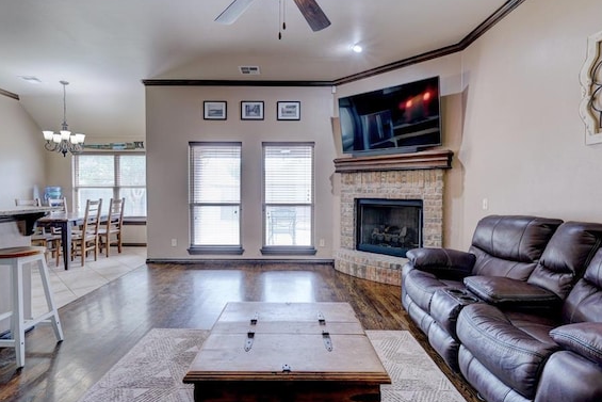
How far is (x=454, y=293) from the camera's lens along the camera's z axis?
2.37 m

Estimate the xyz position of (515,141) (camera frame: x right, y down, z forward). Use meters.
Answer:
(2.05, -0.57, 3.12)

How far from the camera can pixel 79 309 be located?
3.28 meters

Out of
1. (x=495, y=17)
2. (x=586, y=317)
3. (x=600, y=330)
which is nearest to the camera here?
(x=600, y=330)

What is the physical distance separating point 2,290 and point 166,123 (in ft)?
11.1

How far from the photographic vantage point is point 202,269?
4.97 m

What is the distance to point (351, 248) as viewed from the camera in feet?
16.2

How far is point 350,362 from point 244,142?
4.32m

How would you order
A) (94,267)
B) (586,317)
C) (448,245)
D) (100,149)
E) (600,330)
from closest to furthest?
(600,330), (586,317), (448,245), (94,267), (100,149)

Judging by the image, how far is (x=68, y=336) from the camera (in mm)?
2685

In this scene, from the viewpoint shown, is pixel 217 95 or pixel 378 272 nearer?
pixel 378 272

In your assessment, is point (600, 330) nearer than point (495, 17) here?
Yes

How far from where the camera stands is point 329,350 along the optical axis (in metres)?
1.64

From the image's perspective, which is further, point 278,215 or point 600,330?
point 278,215

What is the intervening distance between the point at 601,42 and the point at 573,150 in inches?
29.7

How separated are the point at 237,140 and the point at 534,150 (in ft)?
13.1

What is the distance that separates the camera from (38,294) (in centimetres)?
370

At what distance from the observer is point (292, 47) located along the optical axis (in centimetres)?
409

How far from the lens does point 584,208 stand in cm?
244

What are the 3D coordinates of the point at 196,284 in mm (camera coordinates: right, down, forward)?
(-1410, 1118, 4212)

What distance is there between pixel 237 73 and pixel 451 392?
15.5 feet

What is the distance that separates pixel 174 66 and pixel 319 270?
3.80 meters

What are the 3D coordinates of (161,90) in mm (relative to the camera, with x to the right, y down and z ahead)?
(-2339, -1853, 5187)
